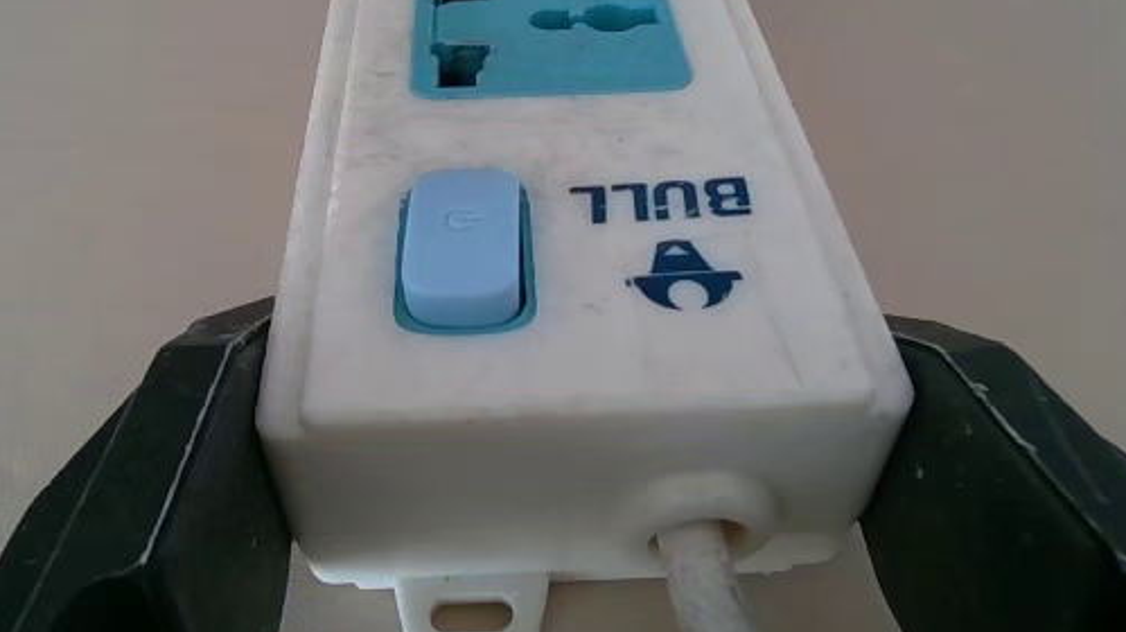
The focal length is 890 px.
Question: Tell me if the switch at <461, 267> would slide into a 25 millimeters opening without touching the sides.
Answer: yes

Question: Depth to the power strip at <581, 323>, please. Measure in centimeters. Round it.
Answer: 8 centimeters

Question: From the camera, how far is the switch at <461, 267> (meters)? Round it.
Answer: 0.08 meters

